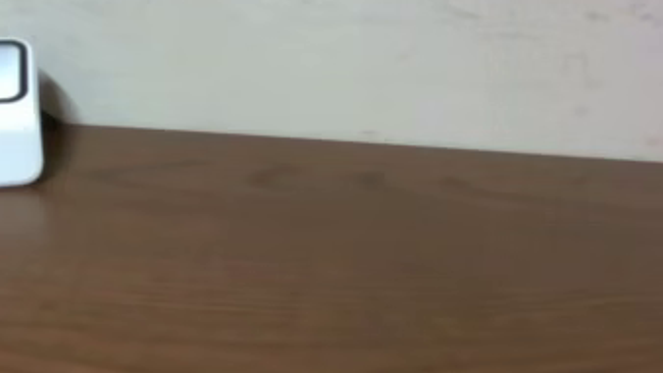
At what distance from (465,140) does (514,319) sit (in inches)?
10.45

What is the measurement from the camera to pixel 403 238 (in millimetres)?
478

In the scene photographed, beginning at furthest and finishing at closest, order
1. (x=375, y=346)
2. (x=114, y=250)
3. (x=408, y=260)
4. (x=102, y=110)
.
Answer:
1. (x=102, y=110)
2. (x=408, y=260)
3. (x=114, y=250)
4. (x=375, y=346)

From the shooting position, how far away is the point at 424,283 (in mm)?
432

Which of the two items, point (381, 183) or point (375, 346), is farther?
point (381, 183)

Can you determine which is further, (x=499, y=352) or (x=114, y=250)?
(x=114, y=250)

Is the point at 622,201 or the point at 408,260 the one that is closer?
the point at 408,260

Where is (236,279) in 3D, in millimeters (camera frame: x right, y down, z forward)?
(-62, 60, 403)

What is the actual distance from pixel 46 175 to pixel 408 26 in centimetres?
33.8

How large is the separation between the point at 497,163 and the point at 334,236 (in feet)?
0.726

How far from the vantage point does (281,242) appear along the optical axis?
45.3 centimetres

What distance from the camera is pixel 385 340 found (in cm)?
37.3

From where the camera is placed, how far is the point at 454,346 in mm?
377

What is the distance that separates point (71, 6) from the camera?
544mm

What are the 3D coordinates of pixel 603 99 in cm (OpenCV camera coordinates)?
(24.5, -7.9, 64.1)

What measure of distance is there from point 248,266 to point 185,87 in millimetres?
238

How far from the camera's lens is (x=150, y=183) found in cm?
50.3

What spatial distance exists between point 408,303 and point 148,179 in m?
0.236

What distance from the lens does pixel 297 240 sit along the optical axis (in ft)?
1.503

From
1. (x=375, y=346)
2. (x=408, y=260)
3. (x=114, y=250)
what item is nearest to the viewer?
(x=375, y=346)

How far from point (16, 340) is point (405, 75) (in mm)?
414

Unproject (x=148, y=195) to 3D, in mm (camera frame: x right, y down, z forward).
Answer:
(-144, 7, 486)

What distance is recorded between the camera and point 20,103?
0.457 metres
